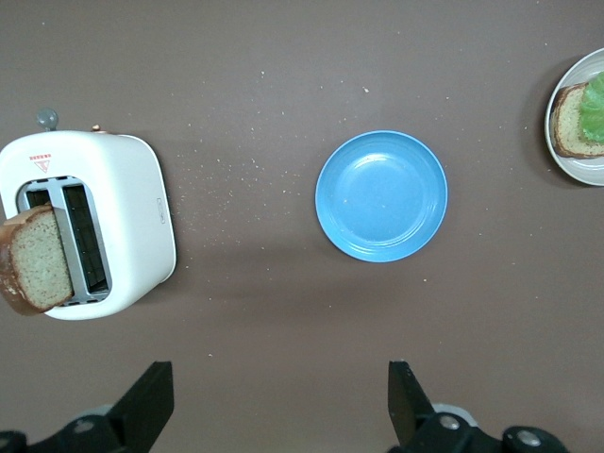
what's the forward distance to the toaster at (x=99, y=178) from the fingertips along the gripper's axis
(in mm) around 251 mm
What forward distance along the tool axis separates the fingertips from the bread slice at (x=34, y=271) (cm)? around 21.0 cm
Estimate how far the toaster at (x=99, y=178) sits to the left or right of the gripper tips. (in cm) 22.0 cm to the left
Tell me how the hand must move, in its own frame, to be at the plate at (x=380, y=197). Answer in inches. 5.0 in to the right, 3.0 in up, 16.1 in forward
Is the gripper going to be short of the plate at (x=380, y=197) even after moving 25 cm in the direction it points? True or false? true
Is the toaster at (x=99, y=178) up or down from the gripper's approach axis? up
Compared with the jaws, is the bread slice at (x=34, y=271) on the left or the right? left
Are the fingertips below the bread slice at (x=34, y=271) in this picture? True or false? true
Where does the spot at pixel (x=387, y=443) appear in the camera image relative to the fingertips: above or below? below
